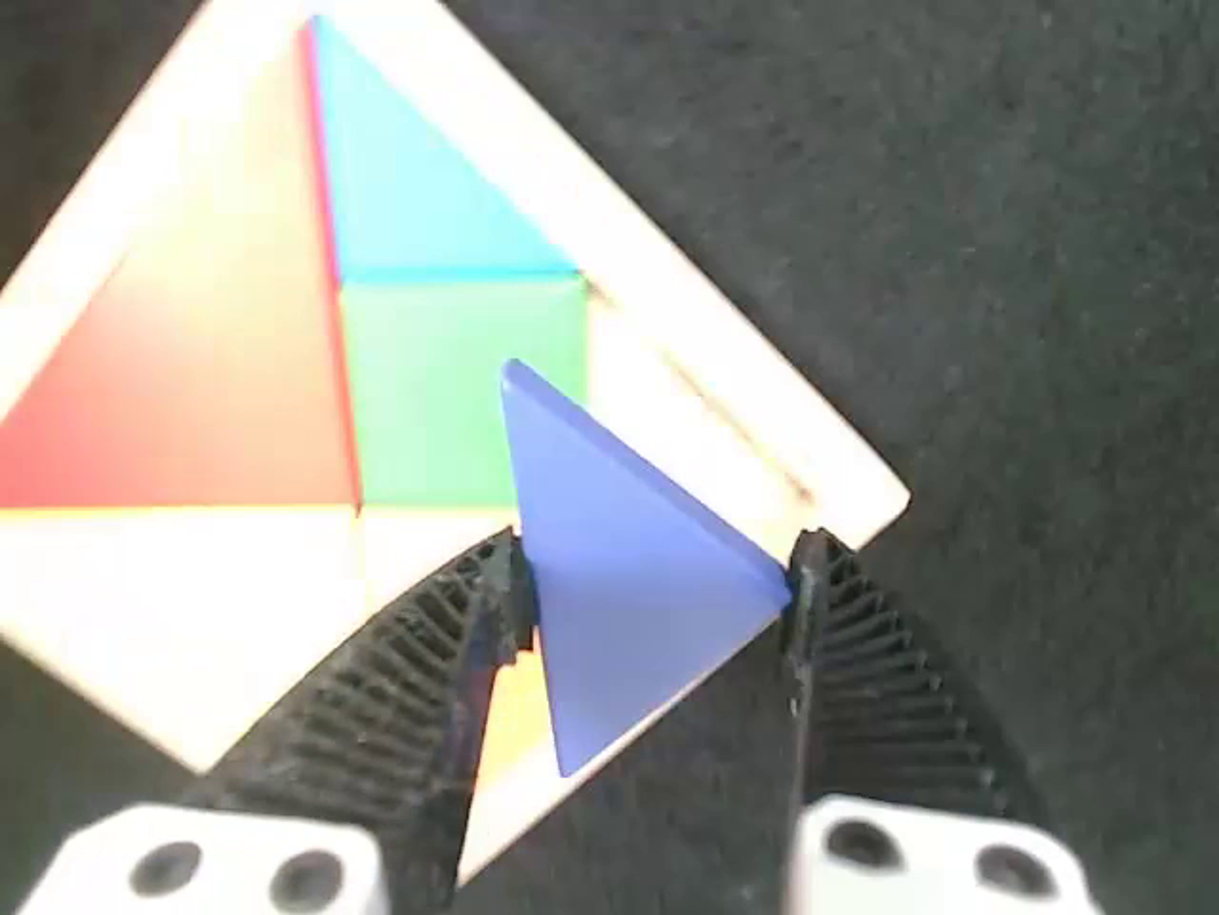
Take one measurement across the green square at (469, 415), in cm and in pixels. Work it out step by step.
Actual span ≈ 3.7 cm
Edges: (464, 283), (473, 506)
Span in the image = √((473 − 464)² + (506 − 283)²) = 223 px
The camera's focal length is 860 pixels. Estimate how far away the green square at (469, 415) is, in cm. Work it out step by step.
Depth = focal length × actual span / span in the image = 860 × 3.7 / 223 = 14.3 cm
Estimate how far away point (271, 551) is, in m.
0.15
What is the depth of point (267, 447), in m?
0.14
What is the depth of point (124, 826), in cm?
7.7
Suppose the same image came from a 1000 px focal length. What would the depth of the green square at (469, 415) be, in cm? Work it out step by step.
Depth = focal length × actual span / span in the image = 1000 × 3.7 / 223 = 16.6 cm
